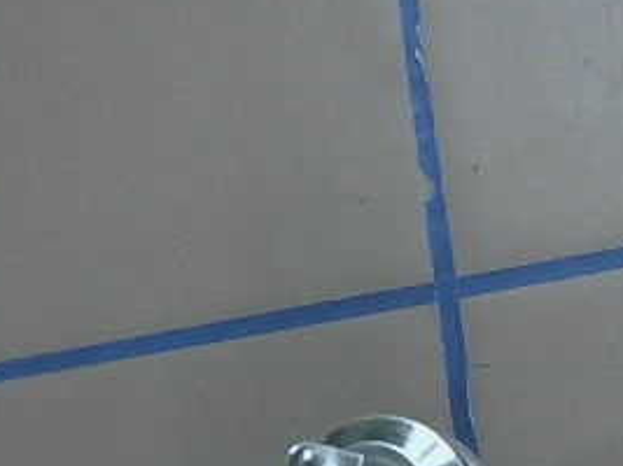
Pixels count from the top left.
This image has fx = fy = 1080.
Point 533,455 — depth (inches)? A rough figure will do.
17 in
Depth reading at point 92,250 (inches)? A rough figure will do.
21 in
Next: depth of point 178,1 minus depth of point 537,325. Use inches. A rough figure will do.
5 in
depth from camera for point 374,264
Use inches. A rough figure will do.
19 in
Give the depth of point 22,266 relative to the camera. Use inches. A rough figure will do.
21 in
